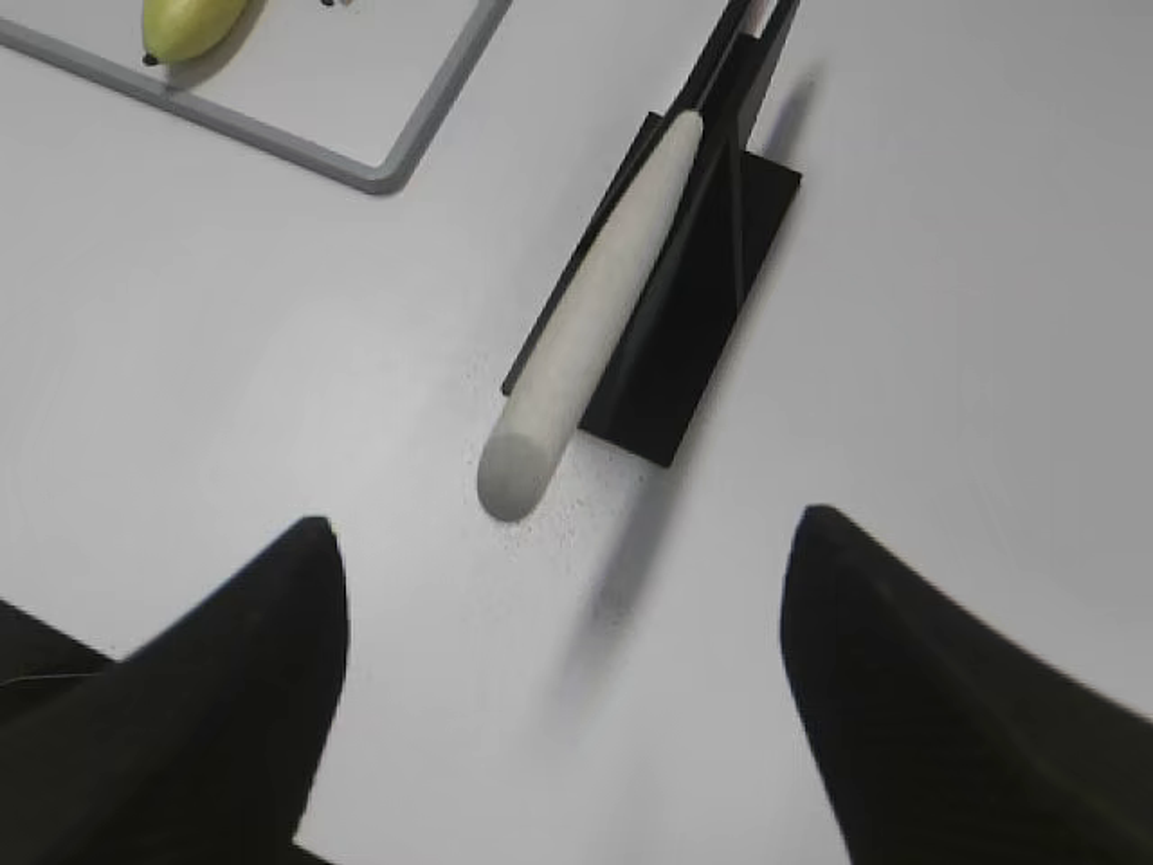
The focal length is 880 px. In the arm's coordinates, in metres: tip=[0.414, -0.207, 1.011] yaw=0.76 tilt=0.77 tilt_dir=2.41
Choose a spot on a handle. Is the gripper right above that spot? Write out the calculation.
Handle: pixel (573, 350)
Where the gripper would land: (607, 666)
Gap right in the image ≈ -0.004 m
Gap up in the image ≈ 0.070 m
Image right, in the arm's axes = (cos(yaw), sin(yaw)) = (cos(0.76), sin(0.76)) = (0.725, 0.689)
Image up, in the arm's axes = (-sin(yaw), cos(yaw)) = (-0.689, 0.725)
Move = gap right * image right + gap up * image up = -0.004 * (0.725, 0.689) + 0.070 * (-0.689, 0.725) = (-0.051, 0.048) m
Target = tip + move = (0.414, -0.207) + (-0.051, 0.048) = (0.363, -0.159) m
Distance to move = sqrt((-0.051)^2 + 0.048^2) = 0.070 m
Lined up (within 0.02 m)? 0.070 >= 0.02, so no
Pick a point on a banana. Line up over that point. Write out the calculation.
Banana: pixel (182, 27)
Where the gripper would land: (607, 666)
Gap right in the image ≈ -0.179 m
Gap up in the image ≈ 0.271 m
Image right, in the arm's axes = (cos(yaw), sin(yaw)) = (cos(0.76), sin(0.76)) = (0.725, 0.689)
Image up, in the arm's axes = (-sin(yaw), cos(yaw)) = (-0.689, 0.725)
Move = gap right * image right + gap up * image up = -0.179 * (0.725, 0.689) + 0.271 * (-0.689, 0.725) = (-0.316, 0.073) m
Target = tip + move = (0.414, -0.207) + (-0.316, 0.073) = (0.098, -0.134) m
Distance to move = sqrt((-0.316)^2 + 0.073^2) = 0.324 m
Already lined up (within 0.02 m)? 0.324 >= 0.02, so no
